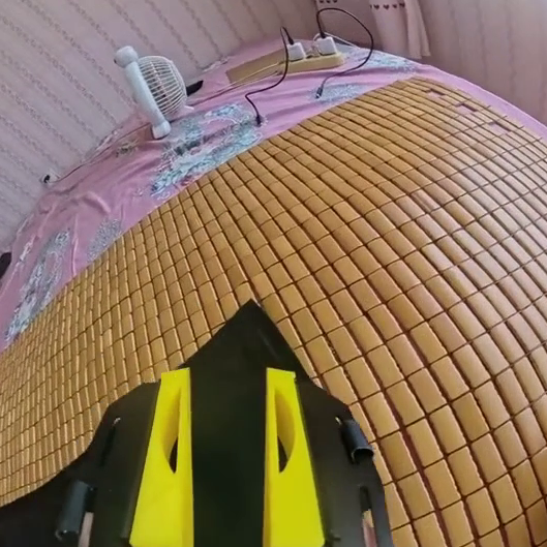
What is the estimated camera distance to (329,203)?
36.8 centimetres

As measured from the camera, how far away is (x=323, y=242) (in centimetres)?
33.4

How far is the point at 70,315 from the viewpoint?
0.456m

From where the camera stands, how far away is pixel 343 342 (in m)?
0.255

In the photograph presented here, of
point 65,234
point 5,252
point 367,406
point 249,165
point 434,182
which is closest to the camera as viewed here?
point 367,406

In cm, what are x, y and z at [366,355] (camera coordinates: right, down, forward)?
(8.2, 6.6, 24.1)

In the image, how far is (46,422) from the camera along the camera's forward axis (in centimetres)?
33.5

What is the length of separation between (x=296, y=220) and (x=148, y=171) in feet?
1.548

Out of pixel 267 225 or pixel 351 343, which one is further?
pixel 267 225

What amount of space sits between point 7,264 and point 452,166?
4.748 ft

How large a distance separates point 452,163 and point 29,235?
1.322m

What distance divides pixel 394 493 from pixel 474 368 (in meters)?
0.119

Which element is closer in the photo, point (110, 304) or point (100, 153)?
point (110, 304)

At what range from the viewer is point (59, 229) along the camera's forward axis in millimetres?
766

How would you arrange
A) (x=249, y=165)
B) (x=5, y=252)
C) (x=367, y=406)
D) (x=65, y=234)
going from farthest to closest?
(x=5, y=252), (x=65, y=234), (x=249, y=165), (x=367, y=406)

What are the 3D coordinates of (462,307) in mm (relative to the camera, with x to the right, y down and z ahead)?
(171, 18, 237)

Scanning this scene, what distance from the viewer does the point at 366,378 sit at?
8.98 inches

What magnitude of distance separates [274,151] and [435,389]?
16.83 inches

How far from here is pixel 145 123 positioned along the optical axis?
0.944 m

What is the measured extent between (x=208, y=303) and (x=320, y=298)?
133mm

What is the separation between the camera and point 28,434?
336 millimetres

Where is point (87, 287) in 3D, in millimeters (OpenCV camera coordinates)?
(-348, 7, 484)

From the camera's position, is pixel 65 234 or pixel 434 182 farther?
pixel 65 234
